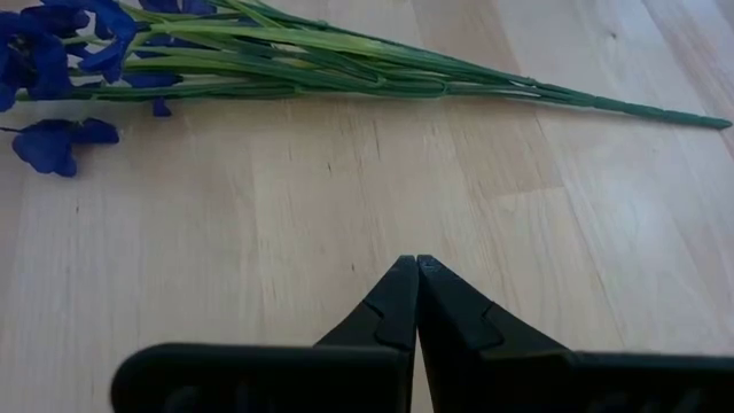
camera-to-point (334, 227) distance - 156 mm.
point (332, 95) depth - 181 mm.
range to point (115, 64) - 138 mm.
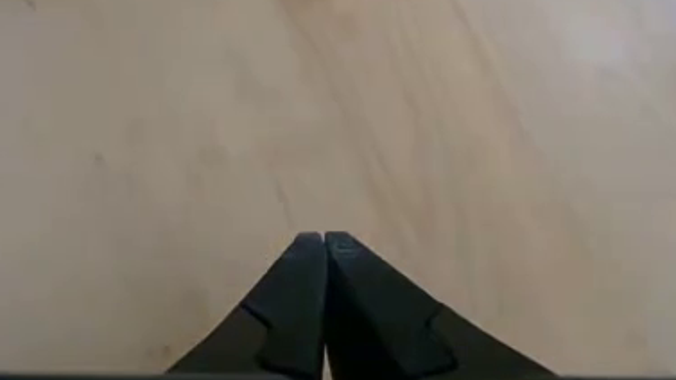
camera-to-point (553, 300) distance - 146 mm.
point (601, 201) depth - 155 mm.
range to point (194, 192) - 135 mm.
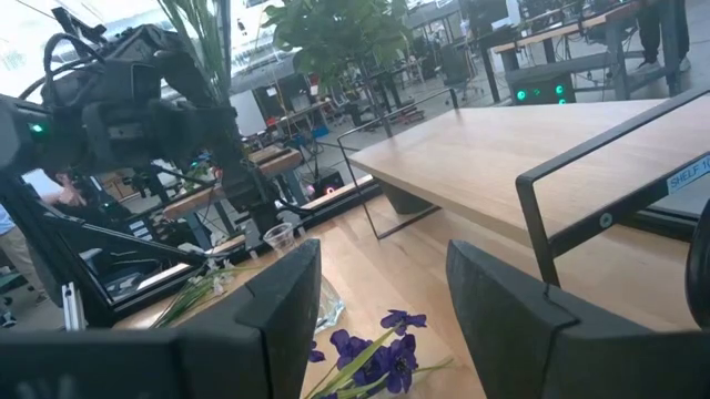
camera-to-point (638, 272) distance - 324 mm.
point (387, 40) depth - 611 mm.
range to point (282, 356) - 65 mm.
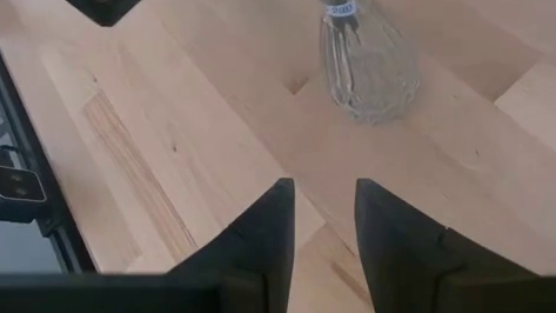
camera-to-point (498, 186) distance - 240 mm.
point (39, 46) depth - 472 mm.
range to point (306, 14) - 330 mm.
